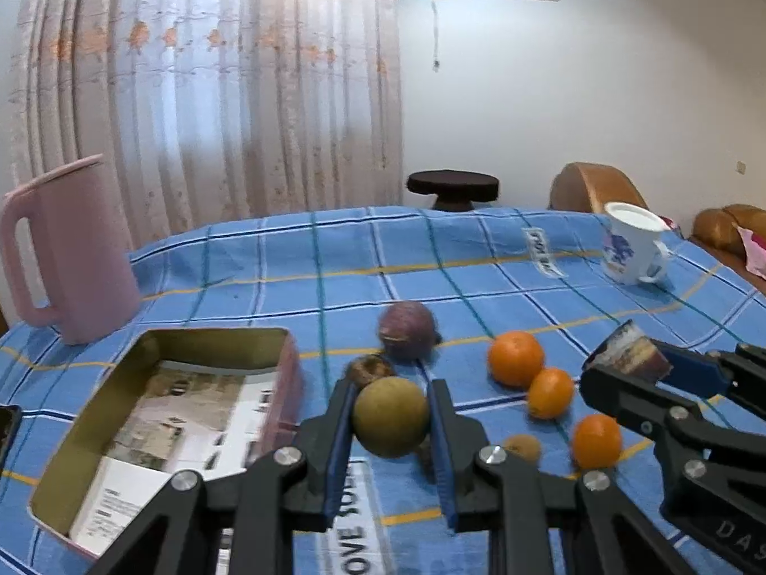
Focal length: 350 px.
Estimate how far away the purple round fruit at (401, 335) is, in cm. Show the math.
Physical span: about 4.9 cm
Edges: (379, 342), (437, 325)
Span in the image = sqrt((437 - 379)^2 + (342 - 325)^2) = 60 px
Depth = focal length * physical span / span in the image = 350 * 4.9 / 60 = 28.6 cm
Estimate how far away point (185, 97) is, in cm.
89.2
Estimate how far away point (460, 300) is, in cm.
37.4
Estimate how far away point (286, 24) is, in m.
1.12
